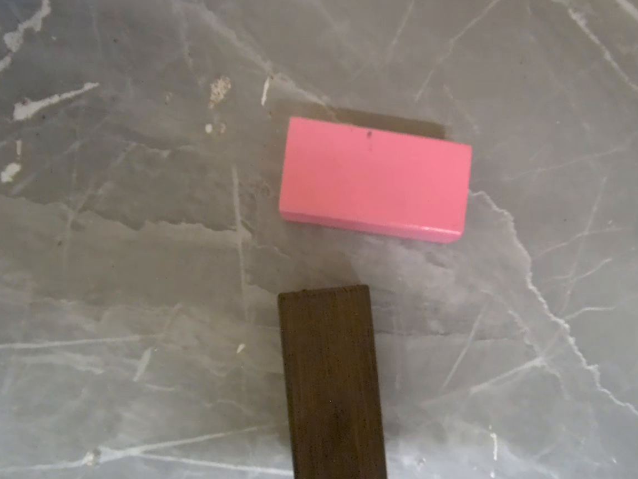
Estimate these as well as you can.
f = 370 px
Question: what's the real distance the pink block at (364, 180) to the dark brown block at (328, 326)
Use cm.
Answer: 4.5 centimeters

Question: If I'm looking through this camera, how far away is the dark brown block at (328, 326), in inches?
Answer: 4.6 inches

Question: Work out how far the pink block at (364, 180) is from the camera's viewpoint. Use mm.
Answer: 118 millimeters

